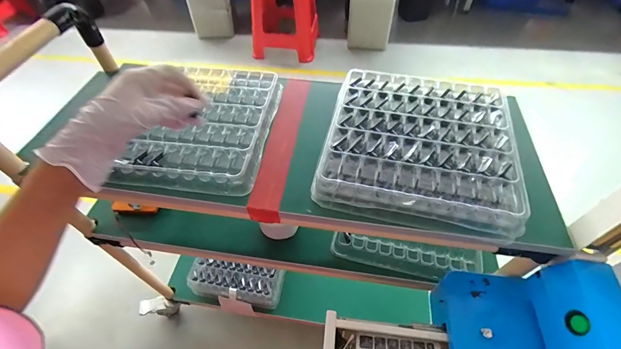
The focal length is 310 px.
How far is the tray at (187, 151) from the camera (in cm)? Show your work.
Endpoints: (109, 181), (277, 75)
Real size ≈ 32.5 cm
Apparent size = √((277 - 109)² + (181 - 75)²) = 199 px
Distance = focal length · real size / apparent size = 310 · 32.5 / 199 = 50.6 cm
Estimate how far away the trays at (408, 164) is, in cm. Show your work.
Endpoints: (314, 174), (530, 205)
Real size ≈ 31.9 cm
Apparent size = √((530 - 314)² + (205 - 174)²) = 218 px
Distance = focal length · real size / apparent size = 310 · 31.9 / 218 = 45.4 cm
